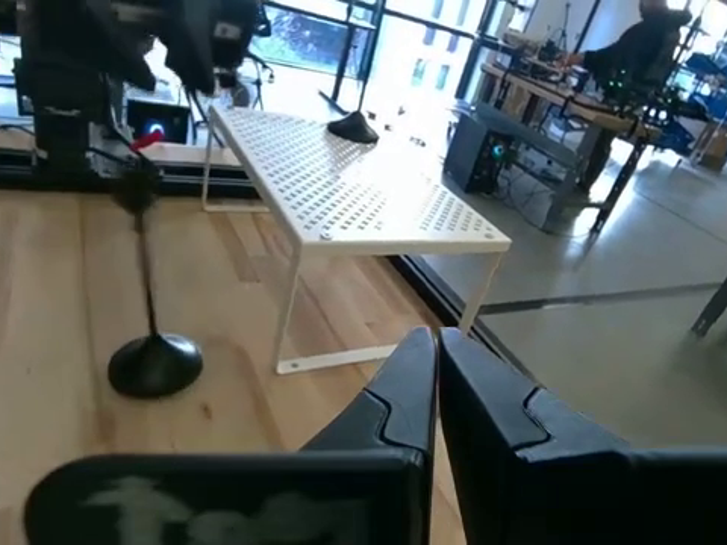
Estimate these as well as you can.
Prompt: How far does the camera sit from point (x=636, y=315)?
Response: It's about 260.3 centimetres away.

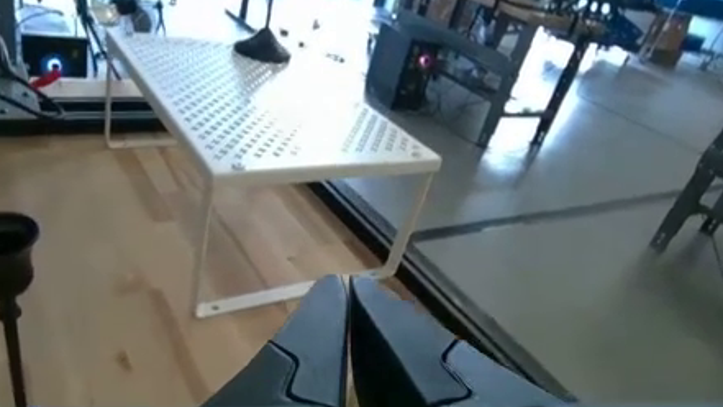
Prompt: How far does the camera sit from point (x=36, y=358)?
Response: It's about 34.5 centimetres away.

